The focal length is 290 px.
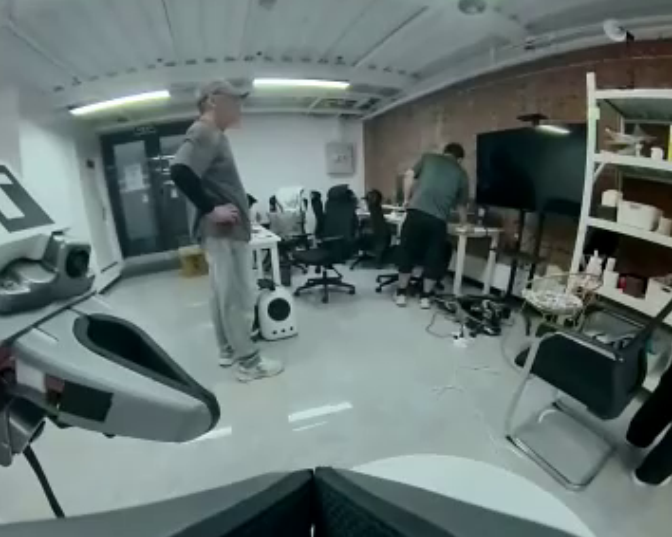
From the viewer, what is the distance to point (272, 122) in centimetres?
472.0

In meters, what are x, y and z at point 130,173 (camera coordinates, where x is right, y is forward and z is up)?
(-3.525, 4.412, 1.823)

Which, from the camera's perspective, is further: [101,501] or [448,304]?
[448,304]

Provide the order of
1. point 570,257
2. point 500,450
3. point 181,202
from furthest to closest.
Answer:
1. point 181,202
2. point 570,257
3. point 500,450

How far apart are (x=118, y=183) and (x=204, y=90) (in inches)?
174.87

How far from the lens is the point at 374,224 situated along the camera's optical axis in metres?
3.10

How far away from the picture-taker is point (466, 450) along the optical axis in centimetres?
107.1

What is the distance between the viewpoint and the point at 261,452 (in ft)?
3.54

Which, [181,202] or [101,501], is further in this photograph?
[181,202]

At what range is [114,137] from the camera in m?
4.16

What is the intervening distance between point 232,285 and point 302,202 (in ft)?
9.41

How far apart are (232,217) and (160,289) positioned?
2880mm

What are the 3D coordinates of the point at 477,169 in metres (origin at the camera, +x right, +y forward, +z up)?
(1.330, 2.639, 0.974)

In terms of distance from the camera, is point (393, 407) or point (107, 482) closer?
point (107, 482)

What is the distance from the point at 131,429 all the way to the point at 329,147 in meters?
5.44

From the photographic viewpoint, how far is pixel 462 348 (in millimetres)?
1936

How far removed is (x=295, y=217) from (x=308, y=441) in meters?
3.25

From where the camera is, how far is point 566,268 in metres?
2.26

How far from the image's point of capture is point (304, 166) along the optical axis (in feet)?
16.54

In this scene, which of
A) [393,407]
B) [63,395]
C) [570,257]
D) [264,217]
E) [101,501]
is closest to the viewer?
[63,395]

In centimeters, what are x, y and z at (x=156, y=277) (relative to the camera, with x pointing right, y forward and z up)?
(-276.4, 402.7, -5.0)

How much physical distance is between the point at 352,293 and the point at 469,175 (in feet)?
6.24

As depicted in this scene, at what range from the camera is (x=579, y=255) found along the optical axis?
5.502 feet
